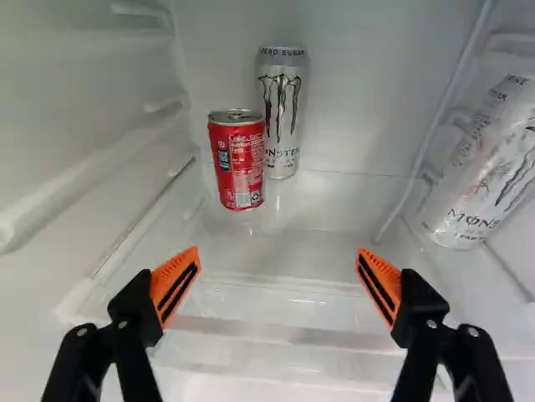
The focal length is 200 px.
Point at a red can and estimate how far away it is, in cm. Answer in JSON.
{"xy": [238, 159], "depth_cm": 19.4}
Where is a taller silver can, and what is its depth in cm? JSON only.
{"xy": [281, 113], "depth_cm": 23.1}
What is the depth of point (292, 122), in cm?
24.2
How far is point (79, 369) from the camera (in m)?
0.08
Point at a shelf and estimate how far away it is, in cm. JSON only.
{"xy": [292, 251], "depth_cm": 39.9}
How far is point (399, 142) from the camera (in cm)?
30.3
